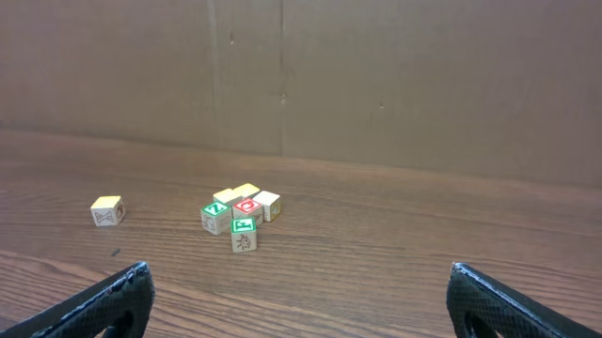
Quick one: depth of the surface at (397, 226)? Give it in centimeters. Roughly 43.5 cm.
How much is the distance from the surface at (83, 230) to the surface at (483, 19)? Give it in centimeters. About 67.0 cm apart.
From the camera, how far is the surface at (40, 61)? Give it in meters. 0.696 m.
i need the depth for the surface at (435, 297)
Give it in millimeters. About 323 mm.
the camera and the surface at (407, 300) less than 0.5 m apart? yes
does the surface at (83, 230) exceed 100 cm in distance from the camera no
